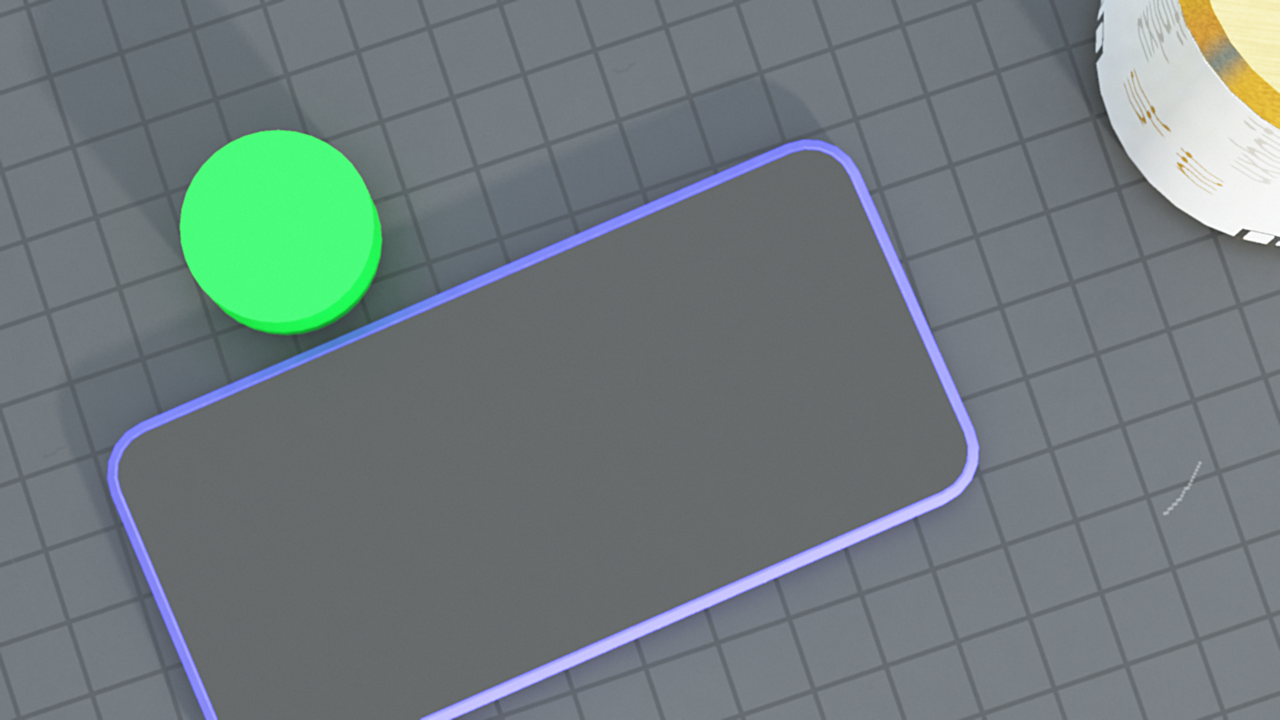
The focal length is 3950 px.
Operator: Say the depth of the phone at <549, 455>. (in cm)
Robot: The depth of the phone at <549, 455> is 72.4 centimetres.
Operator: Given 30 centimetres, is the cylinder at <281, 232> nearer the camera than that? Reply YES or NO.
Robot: NO
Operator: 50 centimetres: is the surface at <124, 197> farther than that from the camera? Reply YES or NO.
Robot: YES
